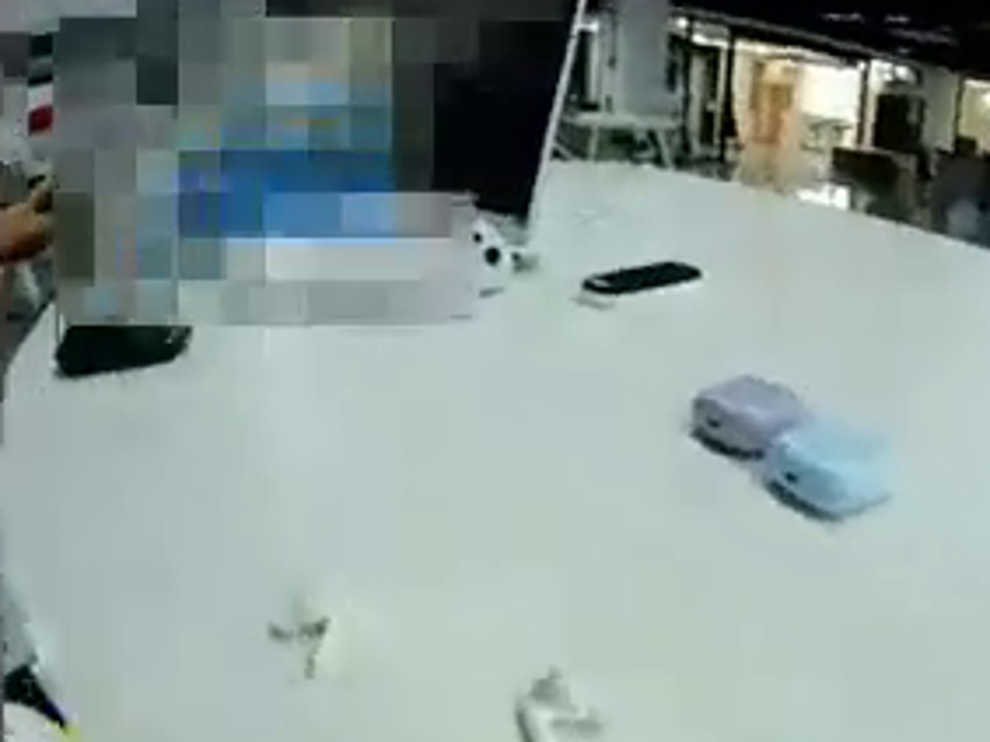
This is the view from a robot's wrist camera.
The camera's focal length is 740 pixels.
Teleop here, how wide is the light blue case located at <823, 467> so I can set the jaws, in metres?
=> 0.052 m
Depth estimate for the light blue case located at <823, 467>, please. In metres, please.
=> 0.287 m
